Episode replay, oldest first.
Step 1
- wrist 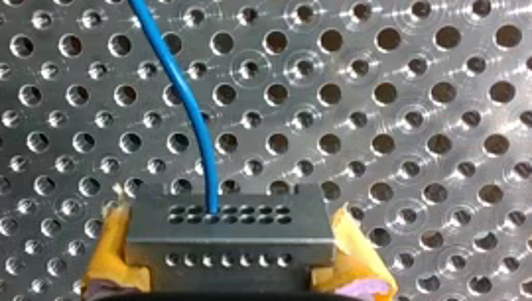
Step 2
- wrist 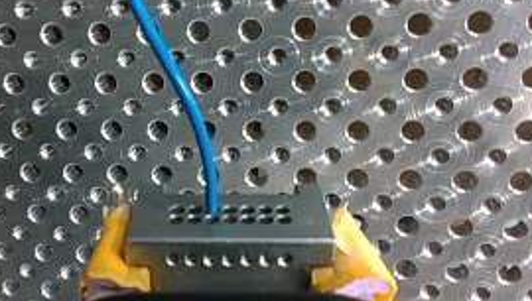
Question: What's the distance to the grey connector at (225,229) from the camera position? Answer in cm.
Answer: 12.5 centimetres.

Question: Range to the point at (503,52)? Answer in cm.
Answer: 22.0 centimetres.

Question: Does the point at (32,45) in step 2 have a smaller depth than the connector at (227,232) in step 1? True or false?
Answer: False.

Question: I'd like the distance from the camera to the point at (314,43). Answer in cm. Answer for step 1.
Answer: 22.0 centimetres.

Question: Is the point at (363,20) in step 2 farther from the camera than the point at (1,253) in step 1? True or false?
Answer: False.

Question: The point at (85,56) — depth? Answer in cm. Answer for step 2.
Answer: 23.6 centimetres.

